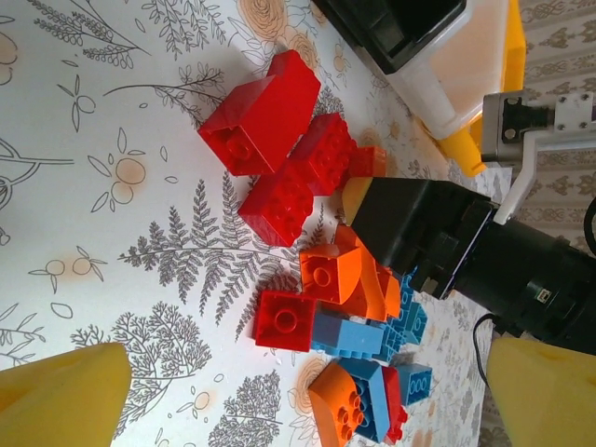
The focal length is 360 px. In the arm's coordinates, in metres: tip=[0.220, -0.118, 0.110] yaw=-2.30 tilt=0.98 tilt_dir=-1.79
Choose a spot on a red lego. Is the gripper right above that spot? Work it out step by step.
Red lego: pixel (284, 320)
Where the gripper would land: (124, 301)
Gap right in the image ≈ 0.086 m
Gap up in the image ≈ -0.027 m
Image right, in the arm's axes = (cos(yaw), sin(yaw)) = (cos(-2.30), sin(-2.30)) = (-0.666, -0.746)
Image up, in the arm's axes = (-sin(yaw), cos(yaw)) = (0.746, -0.666)
Move = gap right · image right + gap up · image up = 0.086 · (-0.666, -0.746) + (-0.027) · (0.746, -0.666) = (-0.077, -0.046) m
Target = tip + move = (0.220, -0.118) + (-0.077, -0.046) = (0.143, -0.164) m
Length of the move = √((-0.077)² + (-0.046)²) = 0.090 m
Lined up (within 0.02 m)? 0.090 ≥ 0.02, so no
